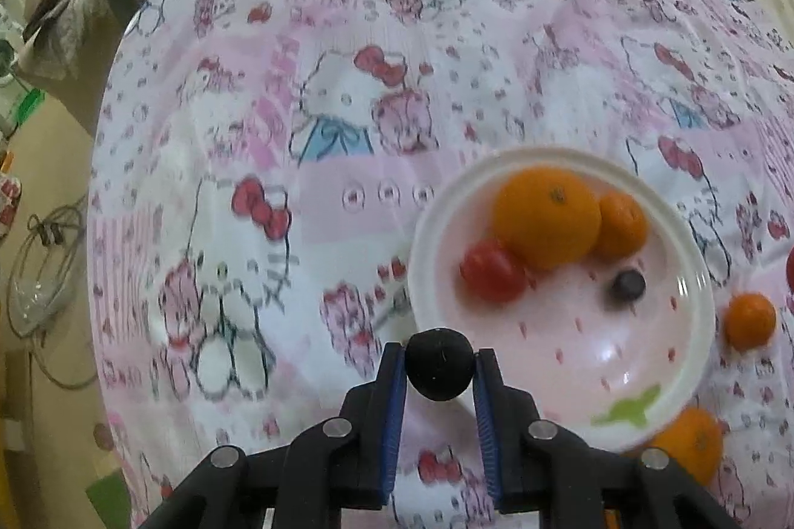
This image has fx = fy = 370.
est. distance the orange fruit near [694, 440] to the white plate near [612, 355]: 7.7 centimetres
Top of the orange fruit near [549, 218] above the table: 4.2 centimetres
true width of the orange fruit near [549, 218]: 6.2 centimetres
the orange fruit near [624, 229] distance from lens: 20.9 centimetres
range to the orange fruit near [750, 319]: 19.1 centimetres
